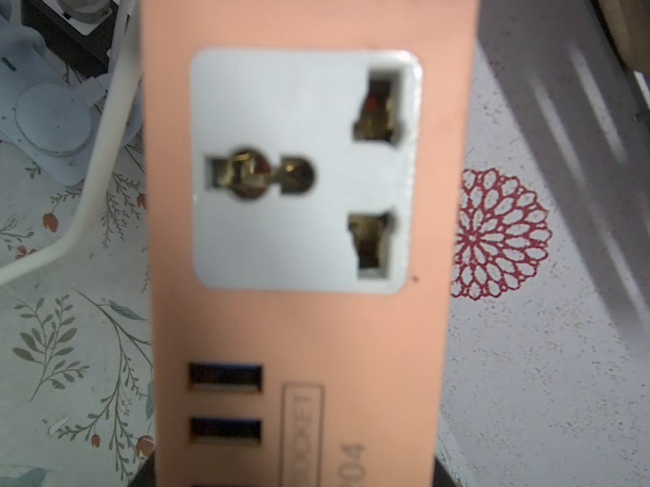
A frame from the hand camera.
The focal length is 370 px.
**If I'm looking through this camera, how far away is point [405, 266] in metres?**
Point [405, 266] sits about 0.057 meters away.

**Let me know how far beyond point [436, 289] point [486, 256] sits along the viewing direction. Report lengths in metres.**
Point [486, 256] sits 0.456 meters further back.

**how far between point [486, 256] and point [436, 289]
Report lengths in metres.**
Looks like 0.497 meters.

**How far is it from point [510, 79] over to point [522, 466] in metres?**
Roughly 0.542 meters.

